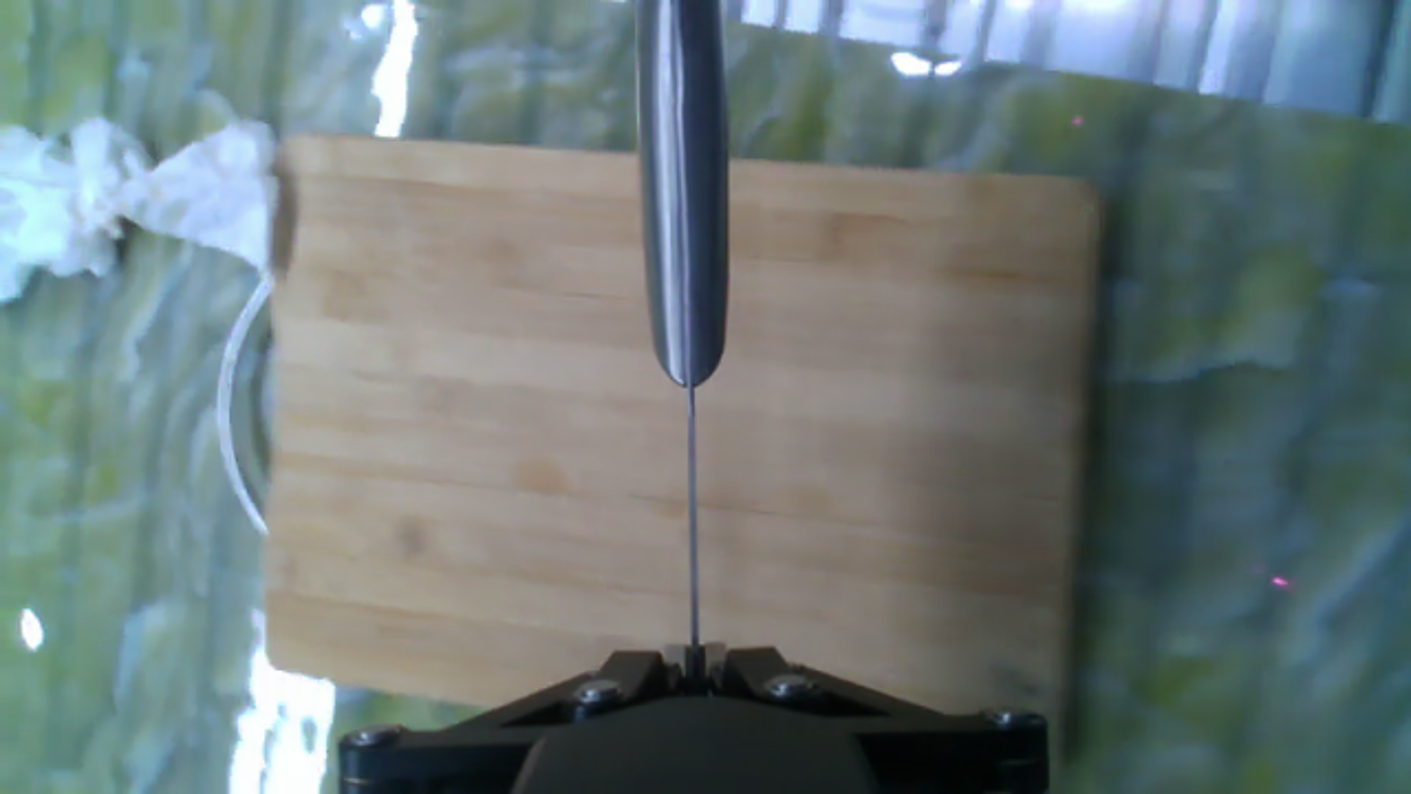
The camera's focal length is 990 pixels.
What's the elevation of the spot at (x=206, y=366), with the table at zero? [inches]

0.0 in

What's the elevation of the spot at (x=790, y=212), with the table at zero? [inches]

1.7 in

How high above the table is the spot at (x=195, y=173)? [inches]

0.7 in

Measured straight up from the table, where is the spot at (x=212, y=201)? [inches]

0.7 in

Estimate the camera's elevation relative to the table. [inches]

15.4 in

